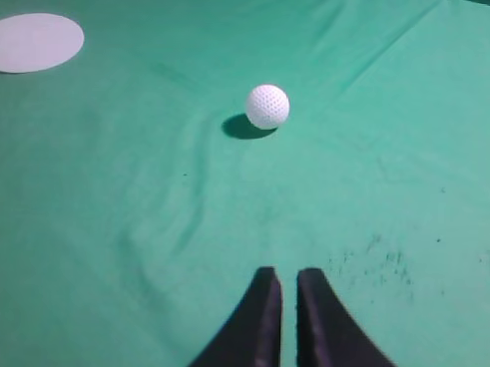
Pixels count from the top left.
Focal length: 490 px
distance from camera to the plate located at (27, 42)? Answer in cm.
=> 56.7 centimeters
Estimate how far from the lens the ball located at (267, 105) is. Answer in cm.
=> 42.7 centimeters
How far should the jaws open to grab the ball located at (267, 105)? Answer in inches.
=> 1.5 inches
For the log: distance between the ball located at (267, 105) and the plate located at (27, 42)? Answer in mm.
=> 326 millimeters
